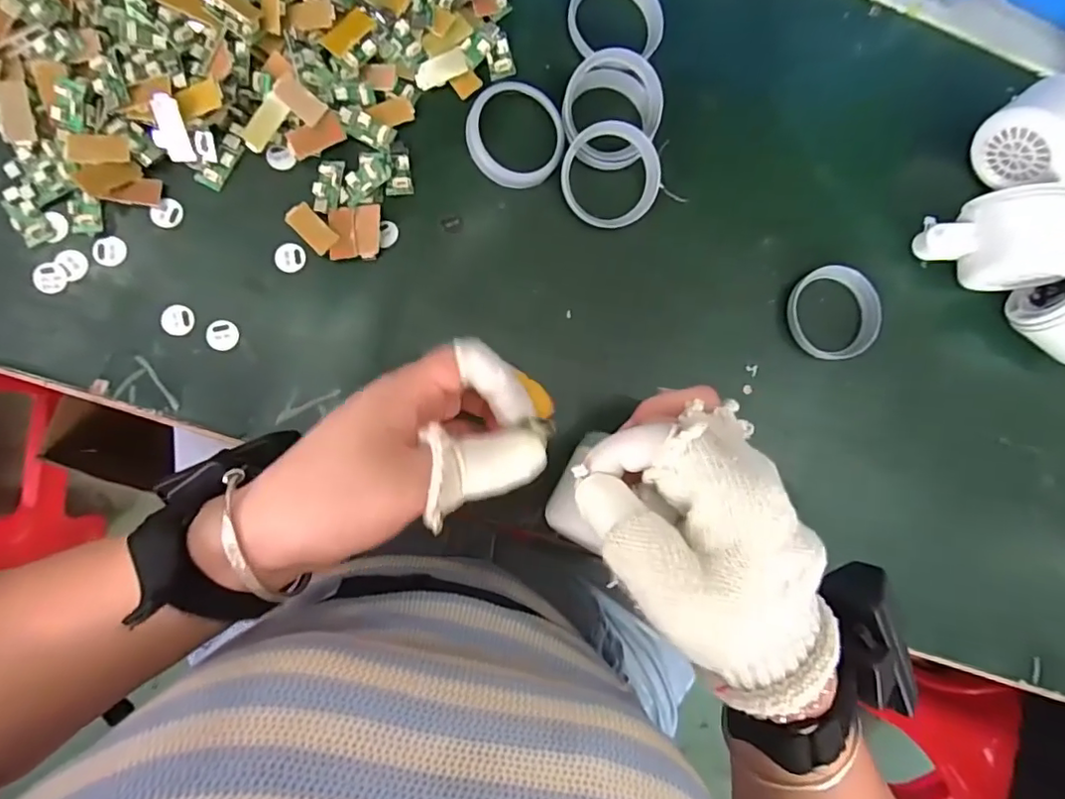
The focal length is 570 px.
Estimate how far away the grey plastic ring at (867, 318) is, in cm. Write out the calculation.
Edge pixels: (785, 313), (882, 313)
Physical size: about 6.2 cm
Size in pixels = 882 - 785 = 97 px
Distance = focal length * physical size / size in pixels = 570 * 6.2 / 97 = 36.4 cm
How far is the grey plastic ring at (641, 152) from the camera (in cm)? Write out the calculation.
Edge pixels: (610, 120), (610, 229)
Physical size: about 6.6 cm
Size in pixels = 229 - 120 = 109 px
Distance = focal length * physical size / size in pixels = 570 * 6.6 / 109 = 34.5 cm
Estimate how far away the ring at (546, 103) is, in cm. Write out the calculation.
Edge pixels: (515, 81), (515, 189)
Physical size: about 6.5 cm
Size in pixels = 189 - 81 = 108 px
Distance = focal length * physical size / size in pixels = 570 * 6.5 / 108 = 34.3 cm
